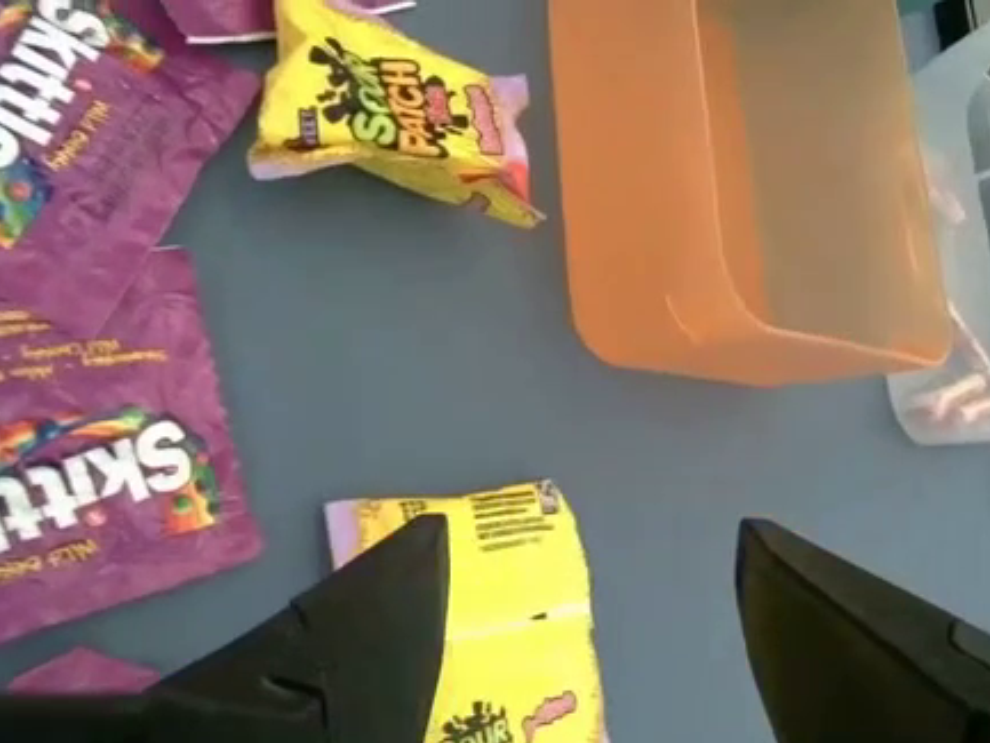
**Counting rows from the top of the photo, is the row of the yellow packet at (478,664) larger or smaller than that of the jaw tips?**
larger

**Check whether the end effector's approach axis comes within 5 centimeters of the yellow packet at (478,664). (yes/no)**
no

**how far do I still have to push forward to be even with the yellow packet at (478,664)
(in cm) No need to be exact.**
6

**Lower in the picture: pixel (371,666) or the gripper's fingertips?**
pixel (371,666)

